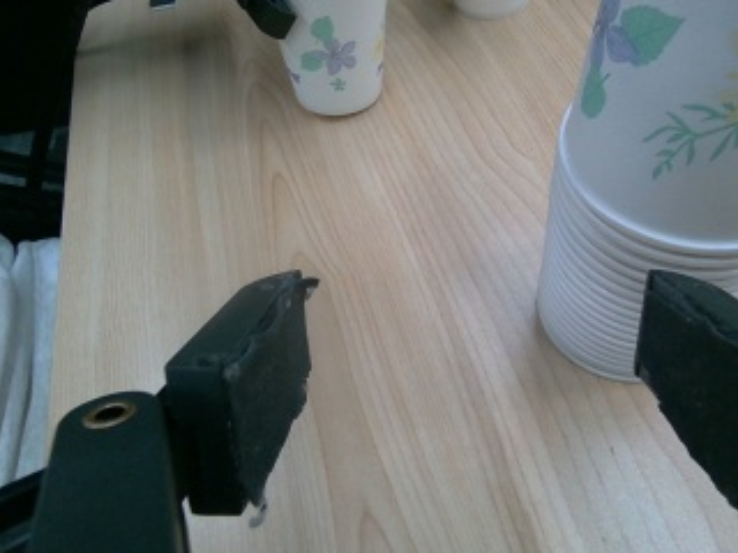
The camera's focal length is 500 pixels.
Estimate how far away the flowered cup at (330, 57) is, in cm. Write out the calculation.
True span ≈ 5.3 cm
Edges: (284, 57), (381, 57)
Apparent span = 381 - 284 = 97 px
Depth = focal length · true span / apparent span = 500 · 5.3 / 97 = 27.3 cm
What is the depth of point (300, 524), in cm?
18.6
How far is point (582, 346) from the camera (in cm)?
19.0
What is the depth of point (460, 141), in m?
0.28
